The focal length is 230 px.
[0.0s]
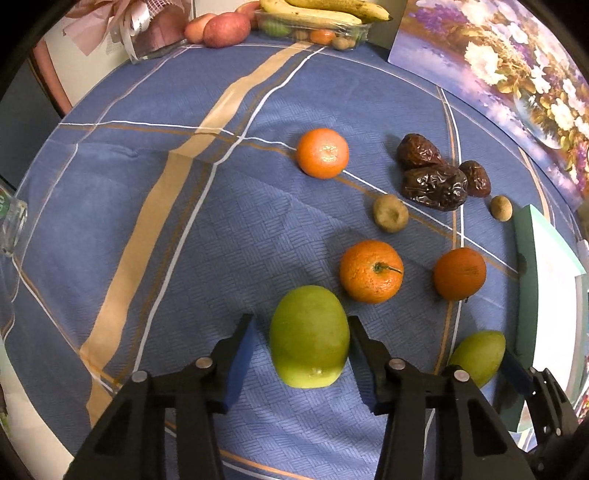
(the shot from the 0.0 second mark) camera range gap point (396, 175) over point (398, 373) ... 3.5 inches
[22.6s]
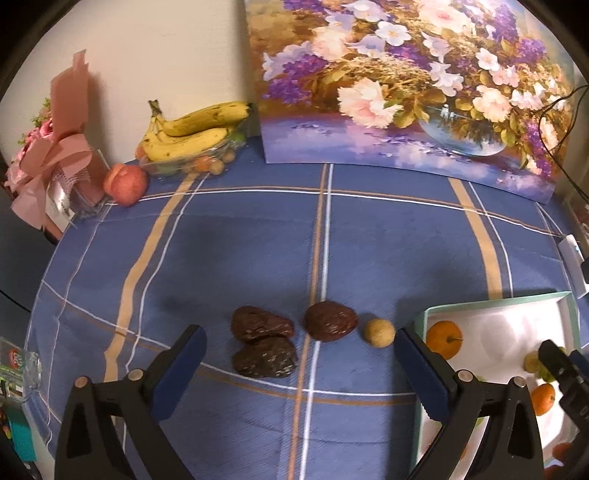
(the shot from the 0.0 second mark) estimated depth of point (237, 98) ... 6.7 inches
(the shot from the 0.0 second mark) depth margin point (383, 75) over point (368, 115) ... 1.3 inches
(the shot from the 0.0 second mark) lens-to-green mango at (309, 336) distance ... 3.6 inches
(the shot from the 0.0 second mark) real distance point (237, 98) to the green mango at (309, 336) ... 8.3 inches
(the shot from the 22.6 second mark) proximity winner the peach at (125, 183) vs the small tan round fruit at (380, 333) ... the small tan round fruit
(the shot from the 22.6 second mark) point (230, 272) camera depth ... 9.1 inches
